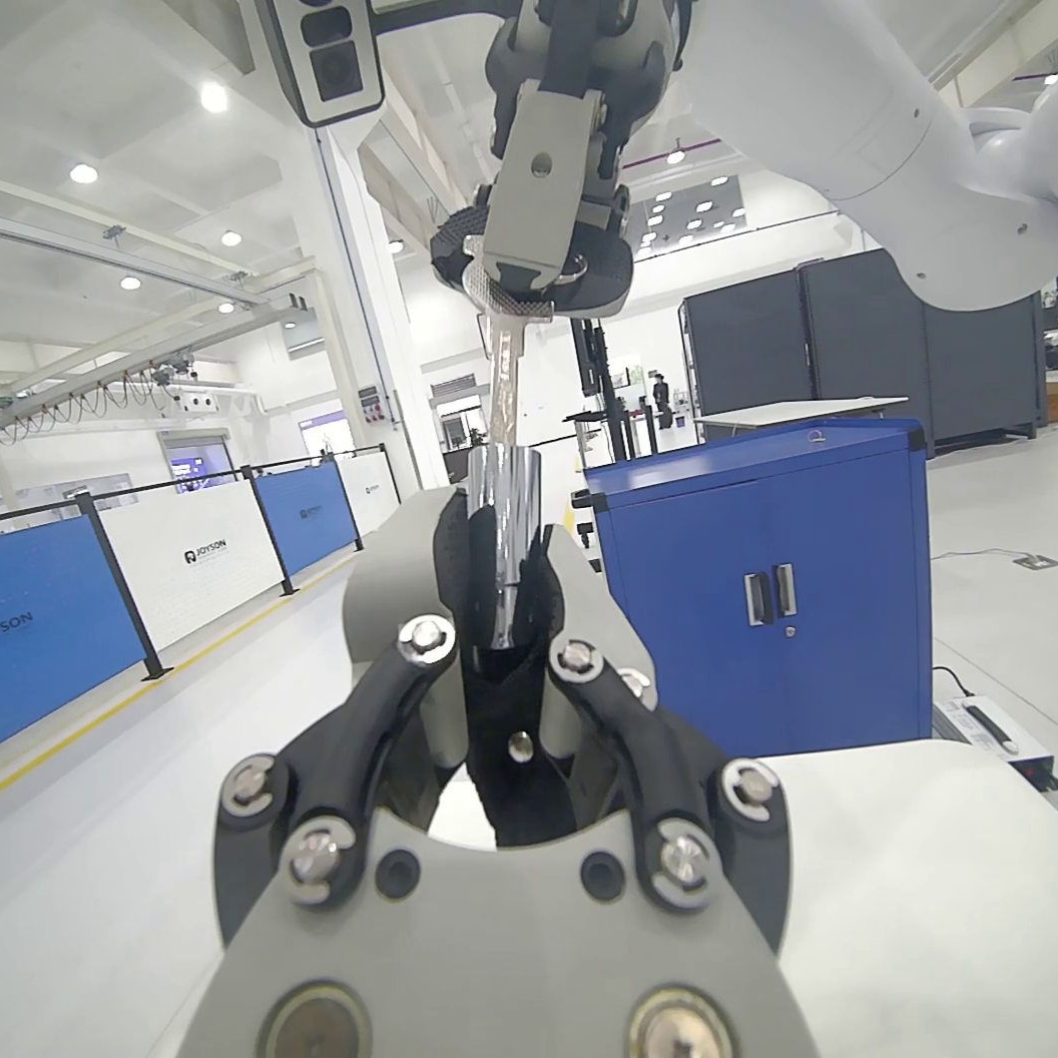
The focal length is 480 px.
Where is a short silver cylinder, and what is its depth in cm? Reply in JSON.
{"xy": [505, 475], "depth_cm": 11.9}
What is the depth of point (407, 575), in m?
0.100
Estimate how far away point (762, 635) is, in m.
0.984
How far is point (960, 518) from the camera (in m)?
2.469
